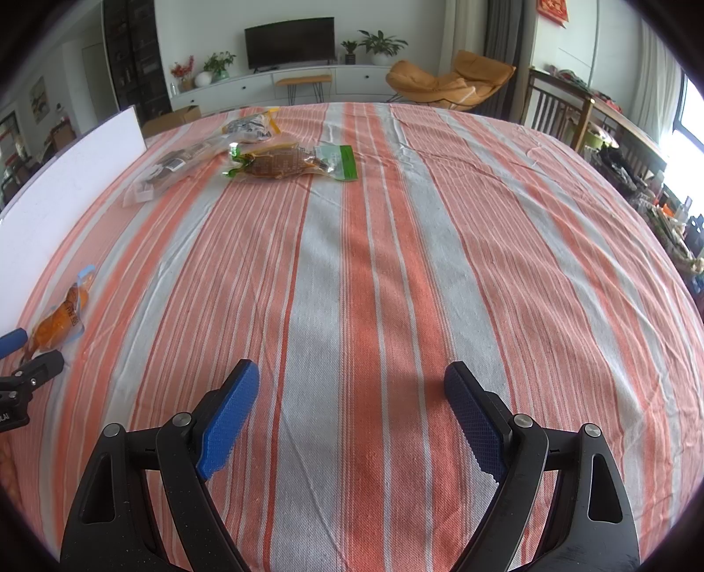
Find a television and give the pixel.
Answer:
[288,41]

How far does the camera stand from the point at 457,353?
0.123 meters

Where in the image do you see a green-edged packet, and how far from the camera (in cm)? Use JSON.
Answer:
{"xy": [290, 165], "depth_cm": 21.5}

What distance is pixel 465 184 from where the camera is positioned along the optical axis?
221mm

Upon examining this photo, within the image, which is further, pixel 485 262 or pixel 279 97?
pixel 279 97

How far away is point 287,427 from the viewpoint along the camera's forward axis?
10.3 cm

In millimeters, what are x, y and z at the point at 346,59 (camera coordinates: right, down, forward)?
(-17, -2210, 1891)

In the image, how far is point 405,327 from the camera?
0.133 m

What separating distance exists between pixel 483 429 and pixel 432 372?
48mm

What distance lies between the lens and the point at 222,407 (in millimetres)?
77

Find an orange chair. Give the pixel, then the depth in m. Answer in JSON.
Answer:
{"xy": [453, 83], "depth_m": 1.140}

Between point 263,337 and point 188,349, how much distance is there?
1.74 inches

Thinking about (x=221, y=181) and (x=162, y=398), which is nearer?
(x=162, y=398)

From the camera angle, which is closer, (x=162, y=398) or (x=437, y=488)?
(x=437, y=488)

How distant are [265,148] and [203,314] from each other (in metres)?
0.166

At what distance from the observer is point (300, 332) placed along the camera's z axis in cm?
13.2

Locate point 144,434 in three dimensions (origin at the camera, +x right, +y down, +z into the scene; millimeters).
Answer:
(-65, 45, 59)

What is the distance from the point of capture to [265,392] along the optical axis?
113mm

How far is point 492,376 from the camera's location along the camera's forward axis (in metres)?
0.115

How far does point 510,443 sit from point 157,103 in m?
3.606
